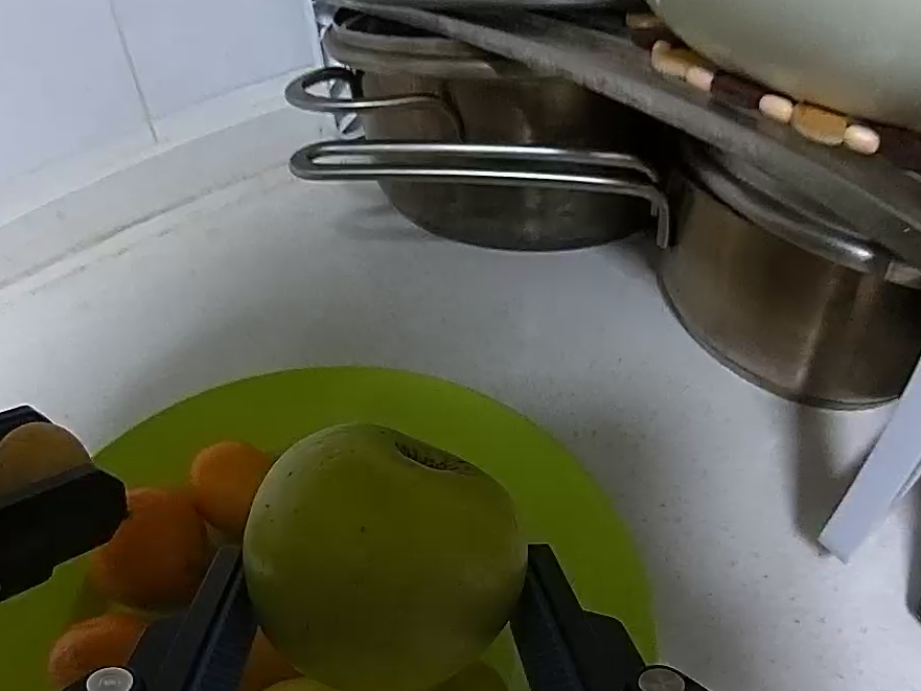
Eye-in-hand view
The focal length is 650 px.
Trimming a strip off just one side edge, which side, right or left, would you crop to cut out the green apple @ (383, 551) but keep the yellow fruit @ (35, 452)? Answer: right
If the green apple @ (383, 551) were exchanged with the yellow fruit @ (35, 452), would the green apple @ (383, 551) have to travel leftward in the camera's view? Answer: yes
